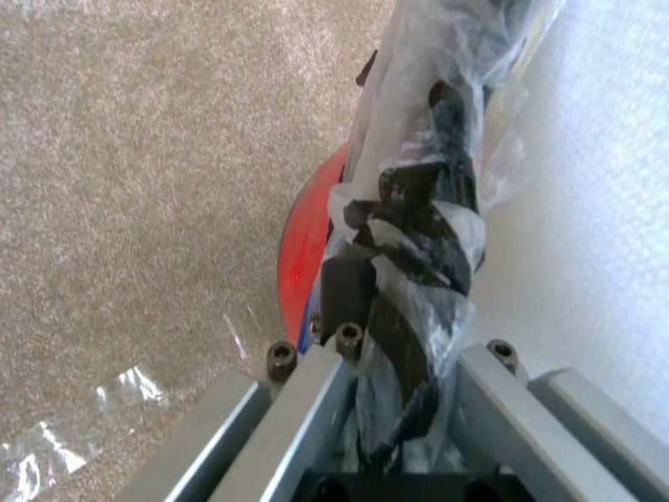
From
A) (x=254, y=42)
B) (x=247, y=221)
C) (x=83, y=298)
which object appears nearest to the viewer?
(x=83, y=298)

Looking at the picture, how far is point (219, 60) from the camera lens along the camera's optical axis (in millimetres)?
425

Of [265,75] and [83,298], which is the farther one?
[265,75]

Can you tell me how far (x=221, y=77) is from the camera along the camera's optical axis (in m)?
0.421

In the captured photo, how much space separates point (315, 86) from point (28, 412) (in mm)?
406

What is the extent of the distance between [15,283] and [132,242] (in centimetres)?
9.7

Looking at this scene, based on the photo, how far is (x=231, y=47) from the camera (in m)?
0.433

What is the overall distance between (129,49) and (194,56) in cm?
7.0

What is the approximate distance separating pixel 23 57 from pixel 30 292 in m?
0.189

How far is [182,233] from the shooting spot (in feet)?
1.196

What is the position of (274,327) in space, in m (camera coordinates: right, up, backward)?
(-0.067, -0.064, -0.386)

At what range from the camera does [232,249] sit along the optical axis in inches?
15.00

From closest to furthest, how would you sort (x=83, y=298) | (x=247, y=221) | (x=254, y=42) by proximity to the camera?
(x=83, y=298) → (x=247, y=221) → (x=254, y=42)

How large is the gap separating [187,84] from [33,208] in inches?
7.18

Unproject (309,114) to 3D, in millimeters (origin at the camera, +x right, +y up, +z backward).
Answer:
(-32, 138, -455)

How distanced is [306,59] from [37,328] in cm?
38.0

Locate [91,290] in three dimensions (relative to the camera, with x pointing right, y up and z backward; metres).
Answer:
(-0.233, -0.028, -0.325)

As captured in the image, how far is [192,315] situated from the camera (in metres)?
0.356

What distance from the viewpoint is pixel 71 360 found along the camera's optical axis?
31.1 centimetres

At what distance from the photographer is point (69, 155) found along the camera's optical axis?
0.343 m

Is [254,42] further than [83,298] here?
Yes

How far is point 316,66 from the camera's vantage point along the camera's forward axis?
474 mm

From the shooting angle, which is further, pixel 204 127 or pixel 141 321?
pixel 204 127
